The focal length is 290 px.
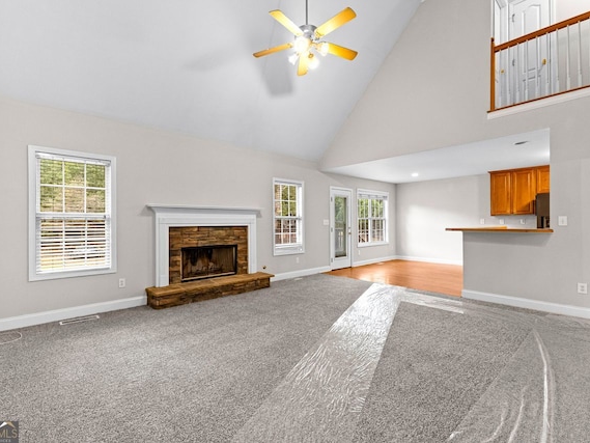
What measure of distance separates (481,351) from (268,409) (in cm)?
206

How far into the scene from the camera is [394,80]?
5.43 meters

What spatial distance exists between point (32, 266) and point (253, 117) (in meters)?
3.74

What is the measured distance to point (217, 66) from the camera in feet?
13.6

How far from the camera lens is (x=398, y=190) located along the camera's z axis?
9.38 metres

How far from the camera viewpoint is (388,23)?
5.07 meters

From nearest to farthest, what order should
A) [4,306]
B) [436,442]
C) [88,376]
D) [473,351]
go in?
[436,442], [88,376], [473,351], [4,306]

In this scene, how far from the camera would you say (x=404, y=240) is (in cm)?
926

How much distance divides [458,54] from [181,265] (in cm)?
549

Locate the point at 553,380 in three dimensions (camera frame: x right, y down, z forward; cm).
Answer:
(189, 116, 223)

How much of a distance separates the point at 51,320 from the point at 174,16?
155 inches

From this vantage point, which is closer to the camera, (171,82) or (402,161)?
(171,82)

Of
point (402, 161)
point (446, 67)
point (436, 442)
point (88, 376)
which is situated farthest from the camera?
point (402, 161)

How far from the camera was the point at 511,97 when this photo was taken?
507cm

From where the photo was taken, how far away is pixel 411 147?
5247 mm

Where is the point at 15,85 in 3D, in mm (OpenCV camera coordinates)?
(-3158, -1531, 3208)

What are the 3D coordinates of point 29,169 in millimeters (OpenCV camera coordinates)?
(-3134, -612, 3363)

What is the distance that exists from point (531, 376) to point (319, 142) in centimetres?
516

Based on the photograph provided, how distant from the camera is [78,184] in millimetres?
3777

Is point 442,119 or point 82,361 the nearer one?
point 82,361

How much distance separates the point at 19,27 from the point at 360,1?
436 centimetres

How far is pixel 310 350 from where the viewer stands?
8.92 feet

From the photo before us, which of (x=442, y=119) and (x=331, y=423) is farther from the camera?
(x=442, y=119)
